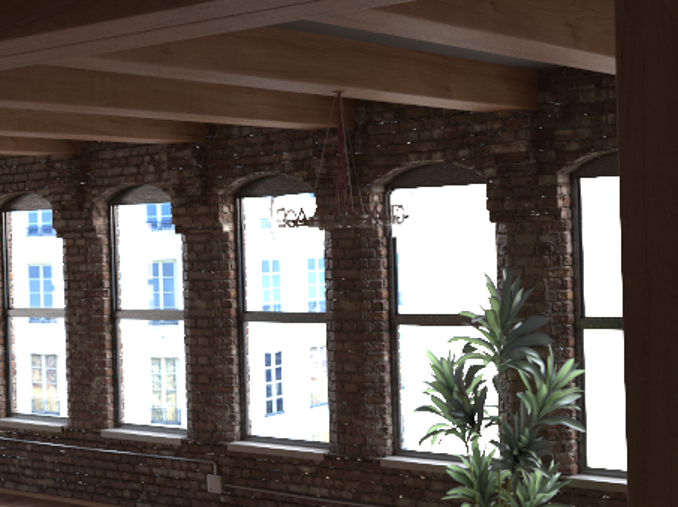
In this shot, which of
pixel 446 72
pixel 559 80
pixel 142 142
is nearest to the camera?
pixel 446 72

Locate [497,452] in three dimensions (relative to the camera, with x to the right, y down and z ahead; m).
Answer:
(1.00, 1.27, 8.59)

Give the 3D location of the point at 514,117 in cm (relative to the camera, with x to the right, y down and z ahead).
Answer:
(114, -89, 888)

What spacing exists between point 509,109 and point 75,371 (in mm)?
4901

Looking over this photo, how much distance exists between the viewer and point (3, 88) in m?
7.10

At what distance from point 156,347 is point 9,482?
2.23 metres

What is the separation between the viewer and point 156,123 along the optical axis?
10212mm

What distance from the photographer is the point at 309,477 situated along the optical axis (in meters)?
10.2

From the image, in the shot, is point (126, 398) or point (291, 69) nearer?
point (291, 69)

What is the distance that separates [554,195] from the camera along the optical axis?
8.93 metres

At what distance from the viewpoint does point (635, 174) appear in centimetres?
356

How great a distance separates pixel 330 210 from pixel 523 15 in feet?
5.62

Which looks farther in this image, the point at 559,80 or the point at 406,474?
the point at 406,474

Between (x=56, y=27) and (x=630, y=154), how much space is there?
2143 mm

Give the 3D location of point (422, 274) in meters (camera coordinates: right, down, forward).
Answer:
(0.60, 0.15, 9.81)

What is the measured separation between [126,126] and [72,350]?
269 centimetres

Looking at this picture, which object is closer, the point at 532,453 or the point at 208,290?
the point at 532,453

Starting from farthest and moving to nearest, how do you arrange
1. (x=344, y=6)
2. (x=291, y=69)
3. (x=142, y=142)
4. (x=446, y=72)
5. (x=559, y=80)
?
(x=142, y=142) → (x=559, y=80) → (x=446, y=72) → (x=291, y=69) → (x=344, y=6)

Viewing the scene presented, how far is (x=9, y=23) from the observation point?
4.80 m

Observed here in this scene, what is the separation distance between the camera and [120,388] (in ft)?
38.1

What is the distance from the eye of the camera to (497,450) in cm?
859

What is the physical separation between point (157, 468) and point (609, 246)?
4.37 meters

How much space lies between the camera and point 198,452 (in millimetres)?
10886
